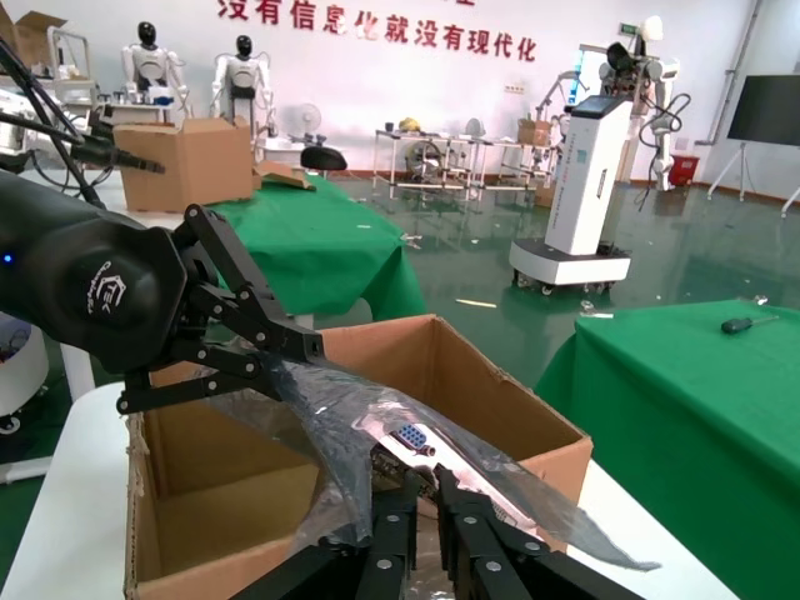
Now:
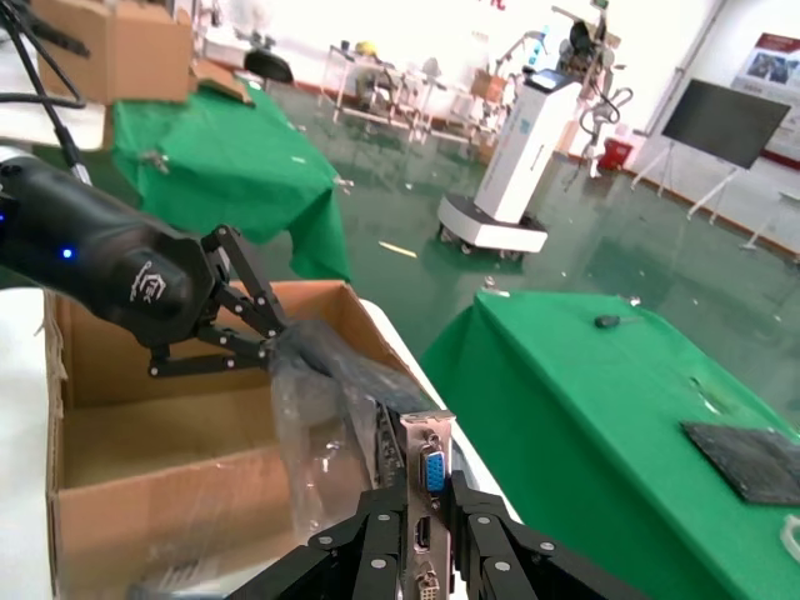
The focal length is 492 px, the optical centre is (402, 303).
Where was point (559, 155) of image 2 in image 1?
[621, 183]
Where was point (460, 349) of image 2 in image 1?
[570, 385]
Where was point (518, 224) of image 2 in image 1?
[596, 255]
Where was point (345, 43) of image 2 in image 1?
[389, 124]
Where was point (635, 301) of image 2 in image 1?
[762, 301]
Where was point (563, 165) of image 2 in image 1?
[627, 192]
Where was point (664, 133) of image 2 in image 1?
[729, 136]
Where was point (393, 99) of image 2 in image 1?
[442, 165]
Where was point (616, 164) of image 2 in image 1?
[685, 179]
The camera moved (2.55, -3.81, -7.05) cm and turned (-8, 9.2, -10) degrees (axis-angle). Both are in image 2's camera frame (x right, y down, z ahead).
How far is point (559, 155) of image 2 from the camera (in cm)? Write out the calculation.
In image 1: (621, 183)
Lens distortion: small
With the camera's turn undone = (621, 183) rotated by (8, -9.2, 10) degrees = (561, 150)
Disparity in y = 150 - 155 = -5 px, too small to triangulate
Depth by eye: about 666.5 cm
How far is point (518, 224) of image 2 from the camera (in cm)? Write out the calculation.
In image 1: (596, 255)
Lens distortion: small
With the camera's turn undone = (596, 255) rotated by (8, -9.2, 10) degrees = (523, 216)
Disparity in y = 216 - 224 = -8 px, too small to triangulate
Depth by eye: about 319.8 cm
